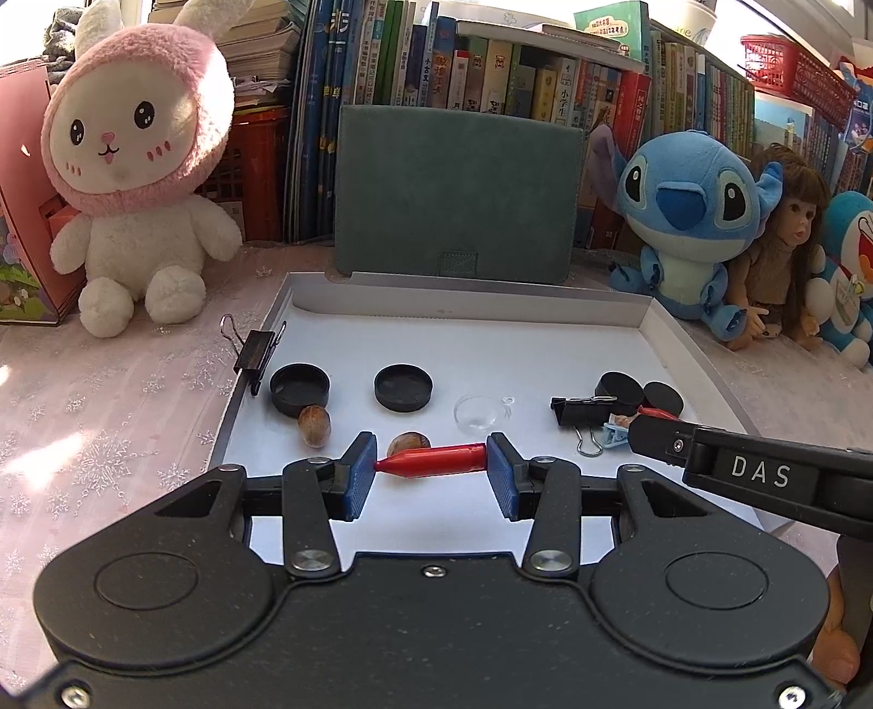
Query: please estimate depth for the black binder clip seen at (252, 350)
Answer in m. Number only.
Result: 0.203
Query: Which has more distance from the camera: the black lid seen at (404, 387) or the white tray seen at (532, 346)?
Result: white tray
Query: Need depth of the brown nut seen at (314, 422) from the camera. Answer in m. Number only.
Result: 0.193
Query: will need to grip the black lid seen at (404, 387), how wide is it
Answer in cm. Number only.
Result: 3.4
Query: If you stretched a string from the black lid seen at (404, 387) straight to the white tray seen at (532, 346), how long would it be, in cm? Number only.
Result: 10.6
